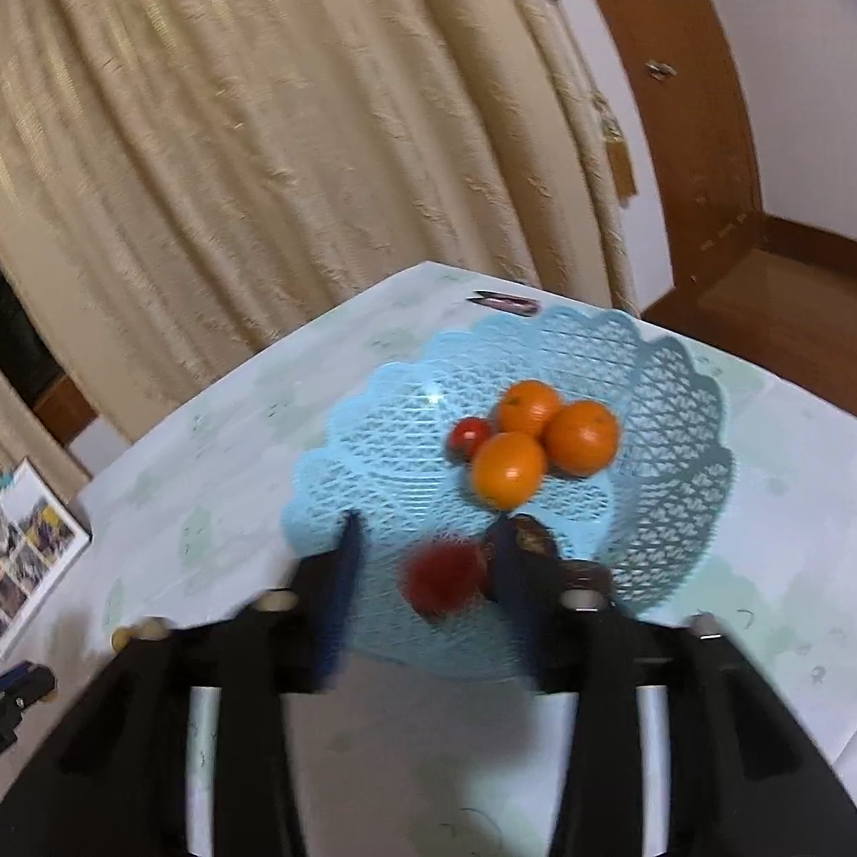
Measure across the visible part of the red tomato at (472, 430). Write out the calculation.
True span ≈ 2.8 cm
Edges: (452, 455), (484, 417)
Span in the image = √((484 - 452)² + (455 - 417)²) = 50 px
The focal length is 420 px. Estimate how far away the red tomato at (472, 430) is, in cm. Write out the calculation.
Distance = focal length · true span / span in the image = 420 · 2.8 / 50 = 23.5 cm
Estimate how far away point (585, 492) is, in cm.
20.0
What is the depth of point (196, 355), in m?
0.62
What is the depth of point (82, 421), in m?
0.66
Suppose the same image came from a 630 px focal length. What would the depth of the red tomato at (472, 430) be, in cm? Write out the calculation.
Distance = focal length · true span / span in the image = 630 · 2.8 / 50 = 35.3 cm
